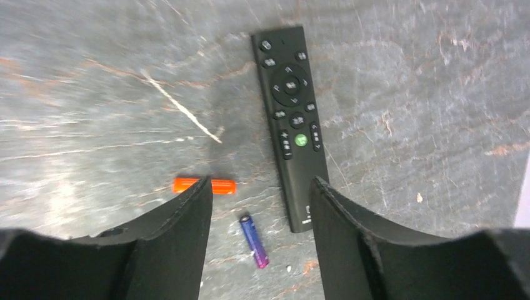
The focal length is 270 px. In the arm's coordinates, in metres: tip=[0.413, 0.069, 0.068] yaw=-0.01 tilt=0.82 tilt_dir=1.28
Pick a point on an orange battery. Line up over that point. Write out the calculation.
Orange battery: pixel (222, 186)
Going straight down, the gripper lands at: (240, 166)
Gap right in the picture ≈ -0.015 m
Gap up in the picture ≈ -0.012 m
Picture right, in the arm's axes = (cos(yaw), sin(yaw)) = (cos(-0.01), sin(-0.01)) = (1.000, -0.010)
Picture up, in the arm's axes = (-sin(yaw), cos(yaw)) = (0.010, 1.000)
Move = gap right * picture right + gap up * picture up = -0.015 * (1.000, -0.010) + (-0.012) * (0.010, 1.000) = (-0.015, -0.012) m
Target = tip + move = (0.413, 0.069) + (-0.015, -0.012) = (0.398, 0.057) m
Distance to move = sqrt((-0.015)^2 + (-0.012)^2) = 0.019 m
Lined up before the move (within 0.02 m)? 0.019 < 0.02, so yes
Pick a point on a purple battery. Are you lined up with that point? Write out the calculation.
Purple battery: pixel (253, 240)
Going straight down, the gripper lands at: (240, 166)
Gap right in the picture ≈ 0.009 m
Gap up in the picture ≈ -0.057 m
Picture right, in the arm's axes = (cos(yaw), sin(yaw)) = (cos(-0.01), sin(-0.01)) = (1.000, -0.010)
Picture up, in the arm's axes = (-sin(yaw), cos(yaw)) = (0.010, 1.000)
Move = gap right * picture right + gap up * picture up = 0.009 * (1.000, -0.010) + (-0.057) * (0.010, 1.000) = (0.008, -0.057) m
Target = tip + move = (0.413, 0.069) + (0.008, -0.057) = (0.421, 0.012) m
Distance to move = sqrt(0.008^2 + (-0.057)^2) = 0.058 m
Lined up (within 0.02 m)? 0.058 >= 0.02, so no
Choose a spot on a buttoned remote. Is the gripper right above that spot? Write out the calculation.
Buttoned remote: pixel (292, 125)
Going straight down, the gripper lands at: (240, 166)
Gap right in the picture ≈ 0.035 m
Gap up in the picture ≈ 0.030 m
Picture right, in the arm's axes = (cos(yaw), sin(yaw)) = (cos(-0.01), sin(-0.01)) = (1.000, -0.010)
Picture up, in the arm's axes = (-sin(yaw), cos(yaw)) = (0.010, 1.000)
Move = gap right * picture right + gap up * picture up = 0.035 * (1.000, -0.010) + 0.030 * (0.010, 1.000) = (0.035, 0.030) m
Target = tip + move = (0.413, 0.069) + (0.035, 0.030) = (0.448, 0.099) m
Distance to move = sqrt(0.035^2 + 0.030^2) = 0.046 m
Lined up (within 0.02 m)? 0.046 >= 0.02, so no
